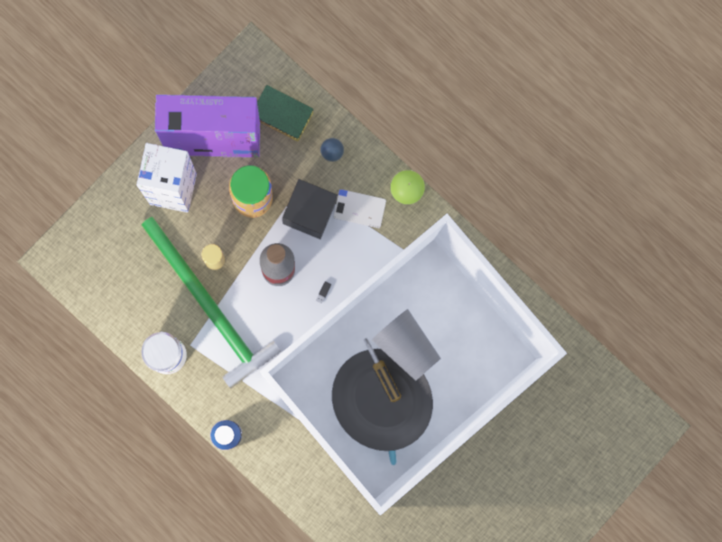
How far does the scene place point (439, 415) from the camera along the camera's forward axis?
241.0 cm

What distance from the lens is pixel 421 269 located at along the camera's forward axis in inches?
96.01

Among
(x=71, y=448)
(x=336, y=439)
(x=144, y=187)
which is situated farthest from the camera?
(x=71, y=448)

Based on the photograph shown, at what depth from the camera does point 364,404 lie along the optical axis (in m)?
2.321

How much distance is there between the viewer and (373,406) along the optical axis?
231.7 centimetres

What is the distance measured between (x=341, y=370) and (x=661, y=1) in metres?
1.680

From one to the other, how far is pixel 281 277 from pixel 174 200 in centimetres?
22.8

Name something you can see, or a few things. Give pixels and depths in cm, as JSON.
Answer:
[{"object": "plate", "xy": [374, 406], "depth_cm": 231.7}, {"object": "box", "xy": [208, 125], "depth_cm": 224.5}]

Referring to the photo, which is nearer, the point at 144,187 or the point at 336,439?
the point at 144,187

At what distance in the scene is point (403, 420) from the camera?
2.305 m

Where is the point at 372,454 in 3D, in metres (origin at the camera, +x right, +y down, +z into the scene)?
(0.020, 0.324, 2.397)

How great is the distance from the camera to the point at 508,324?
2419 millimetres

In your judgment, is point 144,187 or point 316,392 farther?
point 316,392

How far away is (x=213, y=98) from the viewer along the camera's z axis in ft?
7.382

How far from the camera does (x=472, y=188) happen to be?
3427 millimetres

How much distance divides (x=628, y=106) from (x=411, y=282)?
127.1 centimetres

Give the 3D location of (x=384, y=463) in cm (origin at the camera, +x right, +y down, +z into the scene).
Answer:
(4.1, 34.0, 239.7)

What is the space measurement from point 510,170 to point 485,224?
0.153 m
